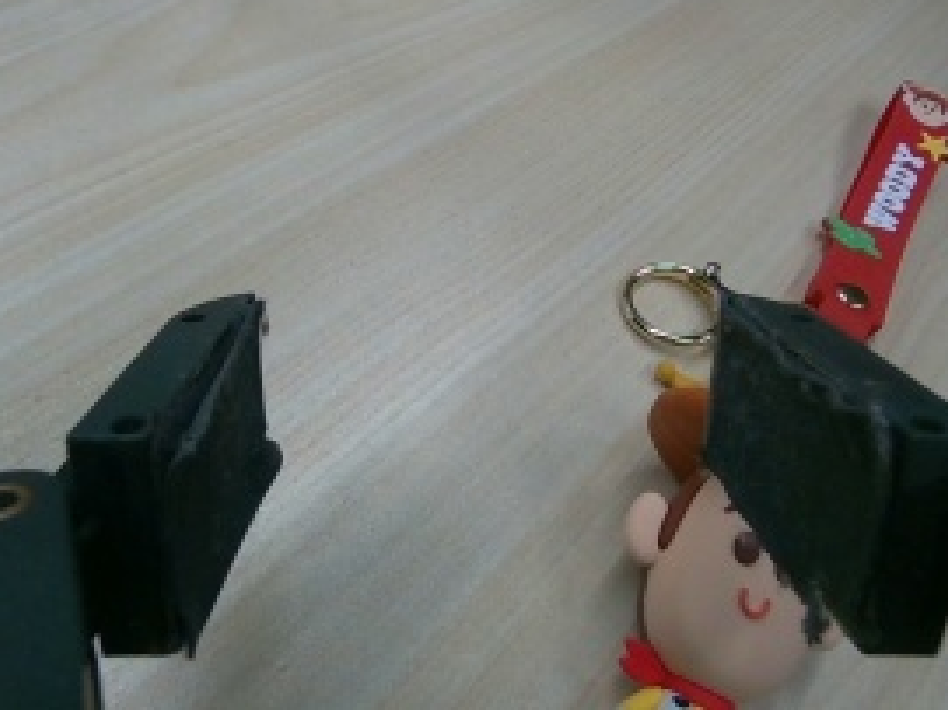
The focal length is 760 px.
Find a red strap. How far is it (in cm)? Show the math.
Location: (865, 236)
Edges: (847, 196), (912, 223)
Size in pixels = sqrt((912 - 847)^2 + (223 - 196)^2) = 70 px
True size ≈ 1.7 cm
Distance = focal length * true size / size in pixels = 760 * 1.7 / 70 = 18.5 cm
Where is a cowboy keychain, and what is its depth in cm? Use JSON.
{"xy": [732, 627], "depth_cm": 10.5}
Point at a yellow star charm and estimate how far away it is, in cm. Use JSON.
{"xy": [935, 141], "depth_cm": 20.3}
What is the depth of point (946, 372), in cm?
17.0
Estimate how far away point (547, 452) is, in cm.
14.1
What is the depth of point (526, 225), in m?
0.176
